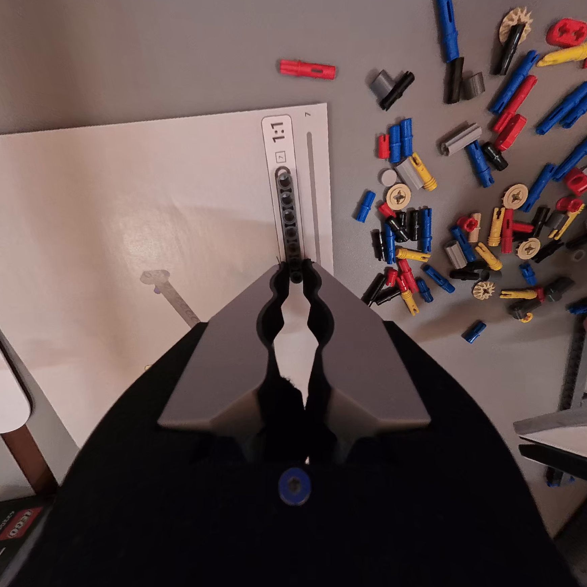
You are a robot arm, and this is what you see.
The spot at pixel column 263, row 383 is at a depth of 7 centimeters.
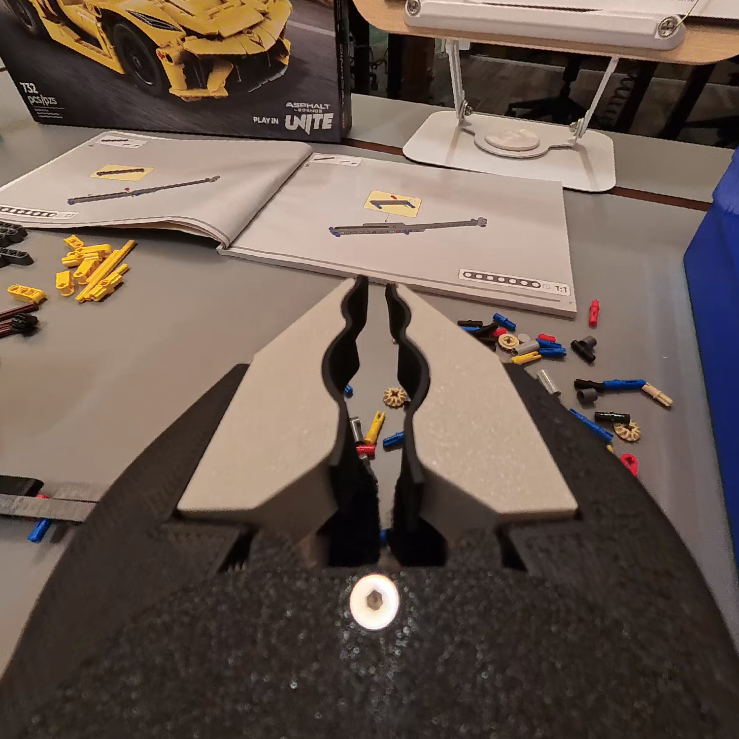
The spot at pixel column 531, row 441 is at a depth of 8 centimeters.
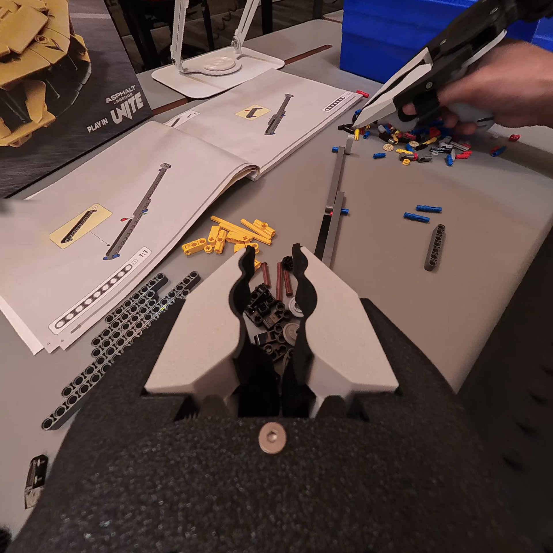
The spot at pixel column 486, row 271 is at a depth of 21 centimeters.
